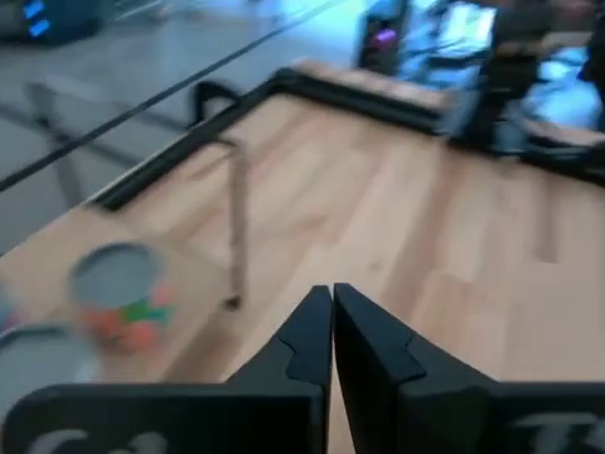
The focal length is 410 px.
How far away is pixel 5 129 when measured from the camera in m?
2.142

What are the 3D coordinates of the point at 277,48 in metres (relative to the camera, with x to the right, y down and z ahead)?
(-0.206, -1.473, 3.376)

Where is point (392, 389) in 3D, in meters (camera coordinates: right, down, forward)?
(0.013, 0.024, 0.060)

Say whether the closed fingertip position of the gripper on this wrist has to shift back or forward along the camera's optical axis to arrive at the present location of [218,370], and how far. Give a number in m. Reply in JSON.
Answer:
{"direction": "forward", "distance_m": 0.237}

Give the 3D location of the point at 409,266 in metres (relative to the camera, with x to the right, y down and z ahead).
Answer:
(0.118, 0.044, 0.457)

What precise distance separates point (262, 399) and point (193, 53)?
350.4 centimetres

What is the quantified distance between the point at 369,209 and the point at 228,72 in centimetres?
271.4

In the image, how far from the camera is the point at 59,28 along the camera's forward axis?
3024mm

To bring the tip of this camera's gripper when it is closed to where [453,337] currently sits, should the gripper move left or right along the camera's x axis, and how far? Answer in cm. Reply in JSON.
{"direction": "right", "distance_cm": 13.7}

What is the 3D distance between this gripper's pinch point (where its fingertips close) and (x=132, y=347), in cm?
24.2

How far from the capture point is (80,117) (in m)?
2.309

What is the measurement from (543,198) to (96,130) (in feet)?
7.379

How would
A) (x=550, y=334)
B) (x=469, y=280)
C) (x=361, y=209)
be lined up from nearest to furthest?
(x=550, y=334), (x=469, y=280), (x=361, y=209)

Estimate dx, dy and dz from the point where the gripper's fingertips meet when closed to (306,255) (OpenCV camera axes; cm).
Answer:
(-0.3, 1.1, 34.7)

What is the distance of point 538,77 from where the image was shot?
0.572 meters

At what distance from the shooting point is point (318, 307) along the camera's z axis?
8.9 cm

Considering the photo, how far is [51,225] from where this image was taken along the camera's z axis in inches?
15.53

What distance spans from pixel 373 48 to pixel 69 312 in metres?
2.661

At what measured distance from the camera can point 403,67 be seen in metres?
2.784

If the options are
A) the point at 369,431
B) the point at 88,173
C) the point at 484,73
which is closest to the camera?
the point at 369,431

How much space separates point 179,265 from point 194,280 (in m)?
0.024

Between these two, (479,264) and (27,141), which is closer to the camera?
(479,264)

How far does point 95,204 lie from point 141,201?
55mm

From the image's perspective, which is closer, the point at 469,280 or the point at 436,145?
the point at 469,280

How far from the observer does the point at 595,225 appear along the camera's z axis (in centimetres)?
54.5

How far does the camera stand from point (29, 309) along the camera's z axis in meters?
0.322

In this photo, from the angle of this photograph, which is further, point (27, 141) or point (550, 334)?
point (27, 141)
